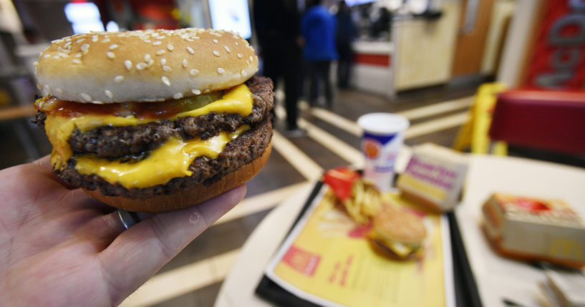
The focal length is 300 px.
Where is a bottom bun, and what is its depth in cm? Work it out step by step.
Position in the image: (187, 193)
Opposite edges: (93, 197), (269, 156)
Span in the image = √((269 - 93)² + (197 - 156)²) = 181 px
Physical span ≈ 8.8 cm
Depth = focal length · physical span / span in the image = 300 · 8.8 / 181 = 14.6 cm
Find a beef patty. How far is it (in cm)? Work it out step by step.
Position in the image: (167, 129)
Opposite edges: (71, 147), (273, 104)
Span in the image = √((273 - 71)² + (147 - 104)²) = 207 px
Physical span ≈ 9.2 cm
Depth = focal length · physical span / span in the image = 300 · 9.2 / 207 = 13.3 cm
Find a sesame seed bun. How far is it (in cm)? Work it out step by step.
Position in the image: (144, 65)
Opposite edges: (35, 71), (256, 59)
Span in the image = √((256 - 35)² + (71 - 59)²) = 221 px
Physical span ≈ 9.6 cm
Depth = focal length · physical span / span in the image = 300 · 9.6 / 221 = 13.0 cm
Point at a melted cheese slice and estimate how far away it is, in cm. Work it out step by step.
Position in the image: (92, 122)
Opposite edges: (49, 137), (252, 99)
Span in the image = √((252 - 49)² + (137 - 99)²) = 207 px
Physical span ≈ 9.5 cm
Depth = focal length · physical span / span in the image = 300 · 9.5 / 207 = 13.8 cm
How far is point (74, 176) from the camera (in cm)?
13.5
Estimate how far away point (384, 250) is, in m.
0.171
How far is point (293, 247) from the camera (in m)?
0.172
